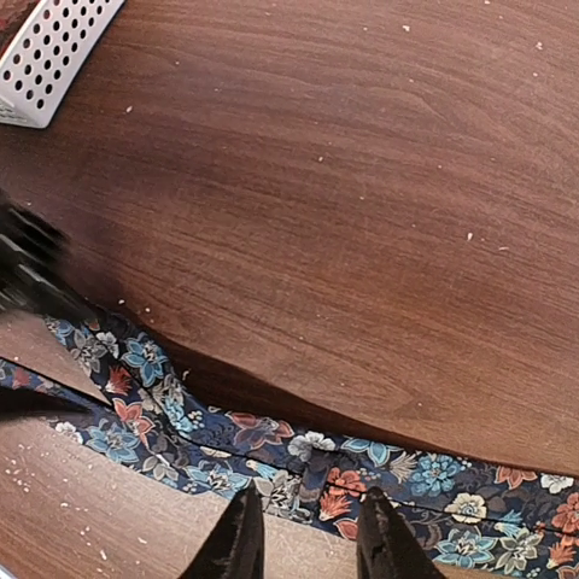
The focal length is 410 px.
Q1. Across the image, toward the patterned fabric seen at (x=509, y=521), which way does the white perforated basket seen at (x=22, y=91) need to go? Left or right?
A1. right

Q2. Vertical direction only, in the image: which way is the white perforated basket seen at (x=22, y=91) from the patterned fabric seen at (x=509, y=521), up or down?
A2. up

